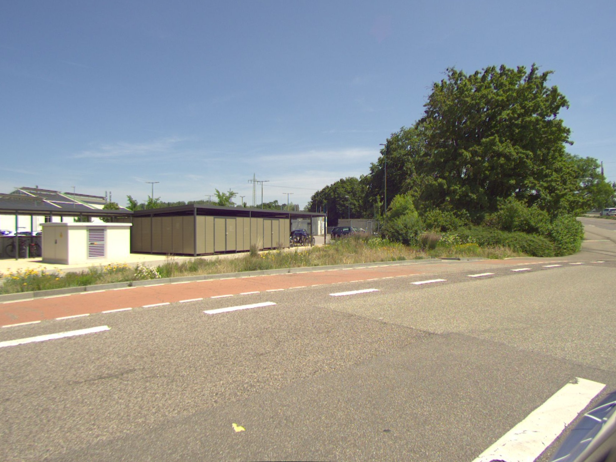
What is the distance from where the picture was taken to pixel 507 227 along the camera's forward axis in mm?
26902

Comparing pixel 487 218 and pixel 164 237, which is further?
pixel 487 218

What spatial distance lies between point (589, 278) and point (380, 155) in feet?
141

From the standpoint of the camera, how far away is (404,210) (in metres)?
28.4

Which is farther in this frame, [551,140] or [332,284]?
[551,140]

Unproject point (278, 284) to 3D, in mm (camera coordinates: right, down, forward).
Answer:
(-737, 1290, 9521)

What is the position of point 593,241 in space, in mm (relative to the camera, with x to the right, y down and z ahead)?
(28992, 1021, 40314)

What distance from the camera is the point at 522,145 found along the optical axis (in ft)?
89.3

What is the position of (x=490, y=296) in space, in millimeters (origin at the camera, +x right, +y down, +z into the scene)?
(3968, 1368, 8550)

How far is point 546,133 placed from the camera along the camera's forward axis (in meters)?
27.0

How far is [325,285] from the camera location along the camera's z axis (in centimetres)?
955

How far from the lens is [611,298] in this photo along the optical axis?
29.0ft

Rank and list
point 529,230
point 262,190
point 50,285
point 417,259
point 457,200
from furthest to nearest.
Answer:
point 262,190 → point 457,200 → point 529,230 → point 417,259 → point 50,285

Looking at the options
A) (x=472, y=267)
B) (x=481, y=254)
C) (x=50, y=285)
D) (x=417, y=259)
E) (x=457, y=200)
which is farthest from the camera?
(x=457, y=200)

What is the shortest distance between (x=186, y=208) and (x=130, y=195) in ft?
119

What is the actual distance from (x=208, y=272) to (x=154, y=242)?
43.2 feet

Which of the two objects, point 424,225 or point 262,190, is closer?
point 424,225

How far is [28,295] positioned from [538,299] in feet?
35.6

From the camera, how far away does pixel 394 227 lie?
89.1 feet

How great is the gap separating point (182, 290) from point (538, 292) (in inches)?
324

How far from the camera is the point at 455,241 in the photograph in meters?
21.6

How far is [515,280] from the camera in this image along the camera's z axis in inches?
441

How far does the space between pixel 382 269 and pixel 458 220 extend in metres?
14.7
